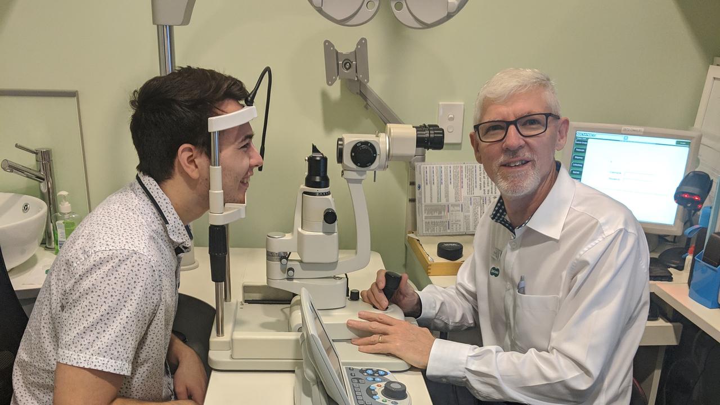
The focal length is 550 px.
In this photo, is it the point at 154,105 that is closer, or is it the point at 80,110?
the point at 154,105

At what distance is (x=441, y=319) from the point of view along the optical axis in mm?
1585

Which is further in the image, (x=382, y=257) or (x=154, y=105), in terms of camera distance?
(x=382, y=257)

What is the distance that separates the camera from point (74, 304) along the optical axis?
3.28 feet

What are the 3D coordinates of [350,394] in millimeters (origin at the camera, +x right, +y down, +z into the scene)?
(-18, 358, 1029)

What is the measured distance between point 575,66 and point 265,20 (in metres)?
1.18

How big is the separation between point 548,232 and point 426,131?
39 centimetres

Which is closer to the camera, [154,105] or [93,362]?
[93,362]

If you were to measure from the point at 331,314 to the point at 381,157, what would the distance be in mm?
392

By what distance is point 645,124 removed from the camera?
2.20 metres

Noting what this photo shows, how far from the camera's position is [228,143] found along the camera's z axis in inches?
48.9

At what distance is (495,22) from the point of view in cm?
204

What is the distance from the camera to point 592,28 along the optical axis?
2.08m

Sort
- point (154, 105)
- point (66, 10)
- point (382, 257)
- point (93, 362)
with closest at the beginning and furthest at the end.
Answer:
point (93, 362) < point (154, 105) < point (66, 10) < point (382, 257)

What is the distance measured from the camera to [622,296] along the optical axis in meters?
1.21

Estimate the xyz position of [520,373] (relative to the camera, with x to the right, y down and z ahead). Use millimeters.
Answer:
(363, 387, 1249)

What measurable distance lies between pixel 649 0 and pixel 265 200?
1.63 m

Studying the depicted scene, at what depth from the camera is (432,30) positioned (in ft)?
6.64

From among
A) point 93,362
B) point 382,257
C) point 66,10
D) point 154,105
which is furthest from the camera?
point 382,257

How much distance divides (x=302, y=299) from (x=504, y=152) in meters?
0.64

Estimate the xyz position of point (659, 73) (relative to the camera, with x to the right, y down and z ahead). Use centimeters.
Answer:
(116, -50, 214)

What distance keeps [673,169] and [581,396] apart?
1052 mm

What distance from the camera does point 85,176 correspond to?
2047mm
